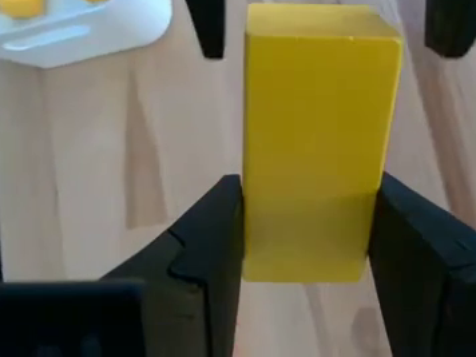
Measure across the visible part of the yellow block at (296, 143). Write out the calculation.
Actual span ≈ 2.8 cm
Edges: (245, 142), (385, 145)
Apparent span = √((385 - 245)² + (145 - 142)²) = 140 px
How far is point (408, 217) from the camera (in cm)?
7.9
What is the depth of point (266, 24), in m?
0.085
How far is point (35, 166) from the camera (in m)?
0.317
